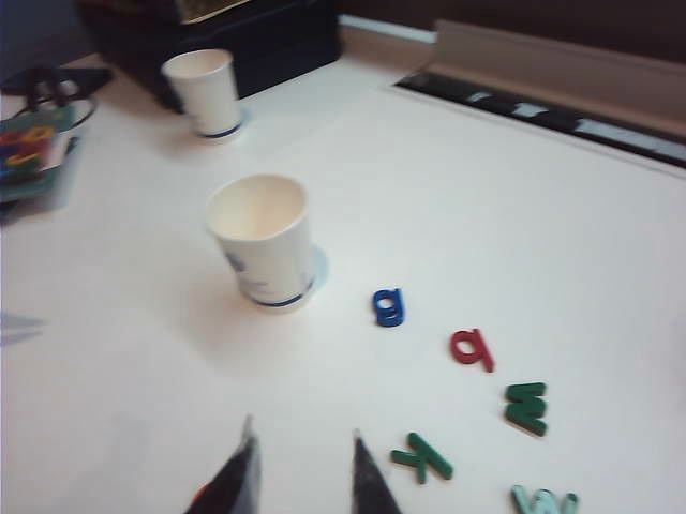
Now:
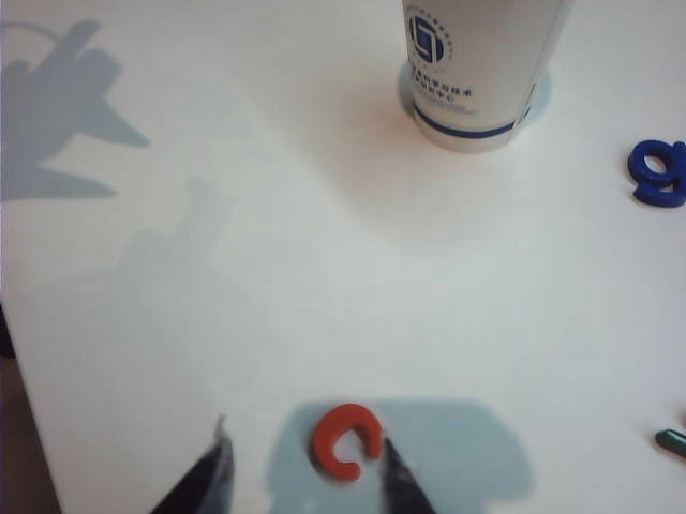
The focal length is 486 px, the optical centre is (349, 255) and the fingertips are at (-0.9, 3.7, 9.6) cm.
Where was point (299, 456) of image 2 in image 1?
out of view
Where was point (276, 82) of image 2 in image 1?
[155, 291]
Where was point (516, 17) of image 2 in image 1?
[272, 248]
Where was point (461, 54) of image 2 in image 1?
[253, 266]
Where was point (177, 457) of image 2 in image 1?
out of view
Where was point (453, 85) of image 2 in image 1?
[256, 281]
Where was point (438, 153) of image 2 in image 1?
[265, 317]
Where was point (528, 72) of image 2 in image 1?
[294, 269]
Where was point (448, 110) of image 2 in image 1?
[260, 294]
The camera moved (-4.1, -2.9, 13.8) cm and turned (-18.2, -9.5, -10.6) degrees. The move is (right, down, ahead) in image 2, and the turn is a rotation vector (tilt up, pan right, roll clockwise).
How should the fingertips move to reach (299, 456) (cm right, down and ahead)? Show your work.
Match in image 1: out of view, so can't triangulate
Depth: about 16.6 cm
Right of the camera = (x - centre x) * depth / focal length = (299 - 349) * 16.6 / 486 = -1.7 cm
Down from the camera = (y - centre y) * depth / focal length = (456 - 255) * 16.6 / 486 = 6.9 cm
Offset = (right, down, depth) - fingertips = (-1.7, 6.9, 16.6) - (-0.9, 3.7, 9.6) = (-0.8, 3.2, 7.0) cm
Is that point where the fingertips would close? no
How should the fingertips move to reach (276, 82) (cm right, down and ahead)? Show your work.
Match in image 1: (155, 291)
Lens distortion: small, but the parallax is too slight for a reliable depth
Depth: about 26.2 cm
Right of the camera = (x - centre x) * depth / focal length = (276 - 349) * 26.2 / 486 = -3.9 cm
Down from the camera = (y - centre y) * depth / focal length = (82 - 255) * 26.2 / 486 = -9.3 cm
Offset = (right, down, depth) - fingertips = (-3.9, -9.3, 26.2) - (-0.9, 3.7, 9.6) = (-3.0, -13.0, 16.6) cm
Is that point where the fingertips would close? no
